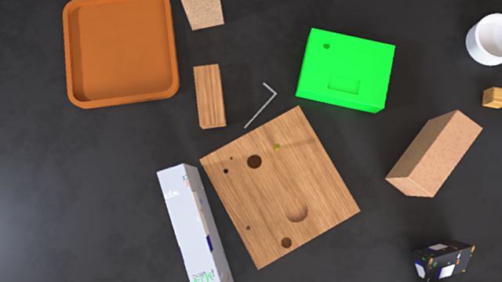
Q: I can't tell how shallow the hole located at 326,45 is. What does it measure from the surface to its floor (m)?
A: 0.006
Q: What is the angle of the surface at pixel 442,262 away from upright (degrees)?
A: 43
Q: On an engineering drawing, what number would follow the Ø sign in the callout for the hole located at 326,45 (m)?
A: 0.012
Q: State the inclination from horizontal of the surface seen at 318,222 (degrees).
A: 0
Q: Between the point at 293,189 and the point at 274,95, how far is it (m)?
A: 0.158
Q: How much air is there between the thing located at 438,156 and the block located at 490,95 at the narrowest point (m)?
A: 0.077
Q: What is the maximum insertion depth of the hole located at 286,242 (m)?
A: 0.008
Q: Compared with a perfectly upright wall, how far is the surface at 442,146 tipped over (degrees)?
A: 90
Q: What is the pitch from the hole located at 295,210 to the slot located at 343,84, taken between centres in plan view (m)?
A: 0.208
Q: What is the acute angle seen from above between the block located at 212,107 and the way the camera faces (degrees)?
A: 6
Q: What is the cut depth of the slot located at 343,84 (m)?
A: 0.003
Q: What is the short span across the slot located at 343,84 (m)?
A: 0.024
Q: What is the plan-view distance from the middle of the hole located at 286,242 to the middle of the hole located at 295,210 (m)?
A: 0.050
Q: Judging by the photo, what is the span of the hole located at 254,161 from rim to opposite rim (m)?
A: 0.023
